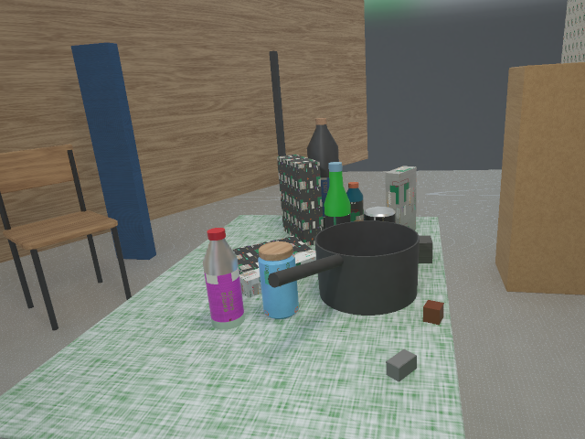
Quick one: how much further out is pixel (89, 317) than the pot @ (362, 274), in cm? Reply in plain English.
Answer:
157.0 cm, approximately.
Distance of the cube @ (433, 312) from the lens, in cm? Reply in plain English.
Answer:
It's about 70.7 cm away.
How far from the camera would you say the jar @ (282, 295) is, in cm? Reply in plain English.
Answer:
Depth: 75.5 cm.
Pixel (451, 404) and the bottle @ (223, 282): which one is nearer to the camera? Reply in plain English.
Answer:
It's pixel (451, 404).
